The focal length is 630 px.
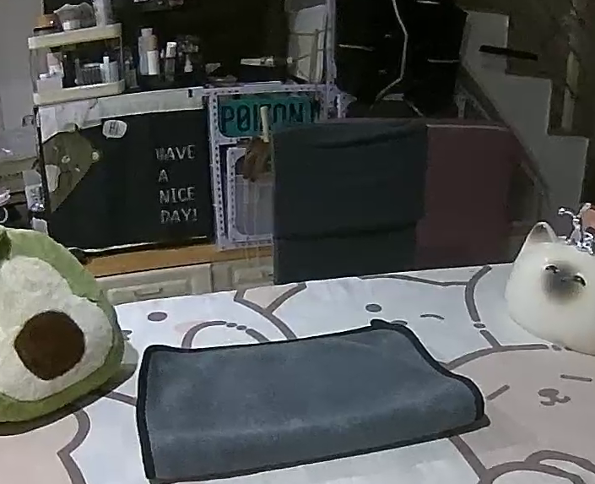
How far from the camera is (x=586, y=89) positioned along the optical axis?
2.660m

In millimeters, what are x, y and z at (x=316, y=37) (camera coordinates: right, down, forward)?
(66, -783, 2314)

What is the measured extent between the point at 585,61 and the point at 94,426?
8.723 feet

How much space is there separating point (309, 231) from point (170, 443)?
1032 mm

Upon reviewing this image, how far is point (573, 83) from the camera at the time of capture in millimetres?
2506

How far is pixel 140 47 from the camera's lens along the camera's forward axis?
7.155ft

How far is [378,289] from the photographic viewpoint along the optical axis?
2.717ft

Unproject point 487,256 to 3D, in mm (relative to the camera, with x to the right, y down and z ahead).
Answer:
(749, 39, 2432)

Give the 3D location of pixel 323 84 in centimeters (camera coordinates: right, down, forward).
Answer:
(9.3, -58.5, 228.7)

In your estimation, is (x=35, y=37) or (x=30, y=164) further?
(x=30, y=164)

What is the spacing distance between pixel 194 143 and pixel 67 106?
0.490 m

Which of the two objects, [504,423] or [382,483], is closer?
[382,483]

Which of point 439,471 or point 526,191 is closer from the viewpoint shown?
point 439,471

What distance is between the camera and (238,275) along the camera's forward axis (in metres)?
2.406

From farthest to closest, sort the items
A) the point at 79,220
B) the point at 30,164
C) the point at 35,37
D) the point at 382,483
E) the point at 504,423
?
1. the point at 30,164
2. the point at 79,220
3. the point at 35,37
4. the point at 504,423
5. the point at 382,483

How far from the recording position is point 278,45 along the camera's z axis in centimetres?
259.5

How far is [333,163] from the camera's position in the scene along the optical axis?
144.7 centimetres

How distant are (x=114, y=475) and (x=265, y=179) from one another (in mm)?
1884

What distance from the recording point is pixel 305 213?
1.465 m

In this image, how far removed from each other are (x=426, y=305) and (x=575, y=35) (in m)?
2.156

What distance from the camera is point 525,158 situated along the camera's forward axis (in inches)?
100.19

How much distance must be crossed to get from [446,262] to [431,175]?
0.375 metres

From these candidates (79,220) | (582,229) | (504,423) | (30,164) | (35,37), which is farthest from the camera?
(30,164)
